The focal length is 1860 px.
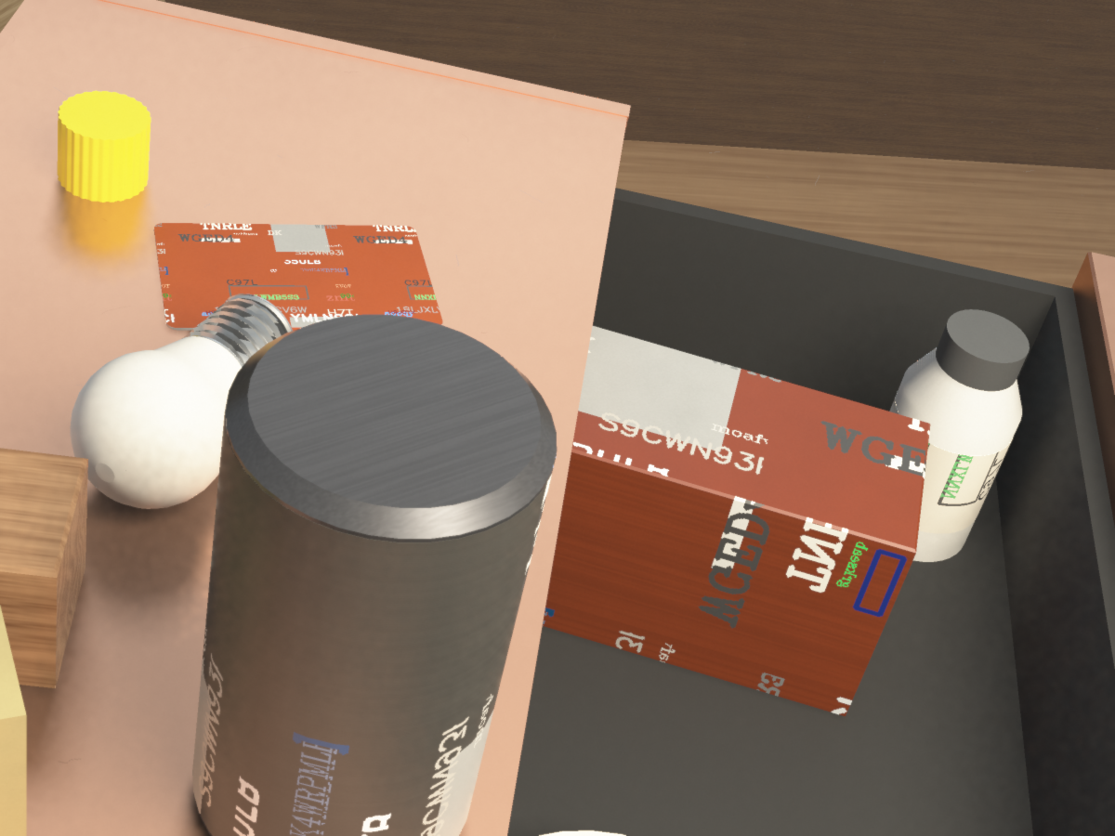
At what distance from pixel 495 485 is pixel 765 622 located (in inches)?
10.86

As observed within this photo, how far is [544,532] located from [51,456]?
0.141 m

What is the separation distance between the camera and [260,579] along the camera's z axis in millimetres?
362

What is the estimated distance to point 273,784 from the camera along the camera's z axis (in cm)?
39.5

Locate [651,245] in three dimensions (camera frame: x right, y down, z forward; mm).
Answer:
(37, -67, 723)

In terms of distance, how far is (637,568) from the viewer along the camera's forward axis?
610 mm

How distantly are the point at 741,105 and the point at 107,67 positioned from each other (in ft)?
7.731

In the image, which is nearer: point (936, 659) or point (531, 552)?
point (531, 552)

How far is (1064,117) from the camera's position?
3115 mm

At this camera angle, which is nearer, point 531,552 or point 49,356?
point 531,552

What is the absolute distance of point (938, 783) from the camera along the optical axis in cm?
61.7

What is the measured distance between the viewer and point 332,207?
0.625 metres

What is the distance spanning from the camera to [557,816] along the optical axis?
578 millimetres

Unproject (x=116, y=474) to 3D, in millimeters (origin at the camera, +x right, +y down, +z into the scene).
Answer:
(-114, 14, 479)

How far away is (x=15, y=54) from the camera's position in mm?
660

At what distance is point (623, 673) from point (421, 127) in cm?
20.9

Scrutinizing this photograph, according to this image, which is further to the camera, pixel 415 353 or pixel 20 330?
pixel 20 330
